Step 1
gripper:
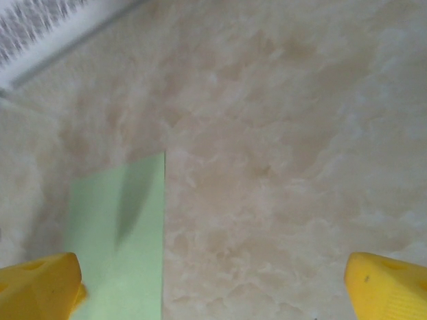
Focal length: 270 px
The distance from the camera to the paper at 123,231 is 334 mm.
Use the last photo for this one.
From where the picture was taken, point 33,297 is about 70 mm away.
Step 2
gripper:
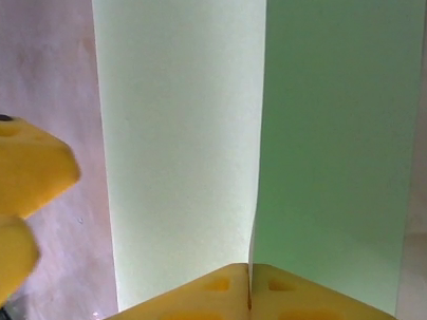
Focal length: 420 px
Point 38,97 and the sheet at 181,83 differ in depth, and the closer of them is the sheet at 181,83.
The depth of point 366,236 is 103 mm.
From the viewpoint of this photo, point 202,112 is 136 mm away.
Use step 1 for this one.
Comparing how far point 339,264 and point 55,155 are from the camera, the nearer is point 339,264.
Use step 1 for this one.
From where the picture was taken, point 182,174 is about 310 mm away.
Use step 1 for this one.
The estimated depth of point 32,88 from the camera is 629 mm.
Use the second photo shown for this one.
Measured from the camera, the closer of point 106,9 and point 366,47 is point 366,47.
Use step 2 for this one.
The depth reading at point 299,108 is 109 mm.
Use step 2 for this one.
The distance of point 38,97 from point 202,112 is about 158 mm.
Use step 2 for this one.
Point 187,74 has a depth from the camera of 137 mm.
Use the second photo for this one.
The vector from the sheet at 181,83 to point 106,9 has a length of 54 mm.
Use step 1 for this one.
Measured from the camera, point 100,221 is 361 mm away.
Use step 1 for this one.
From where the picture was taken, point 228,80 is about 317 mm away.
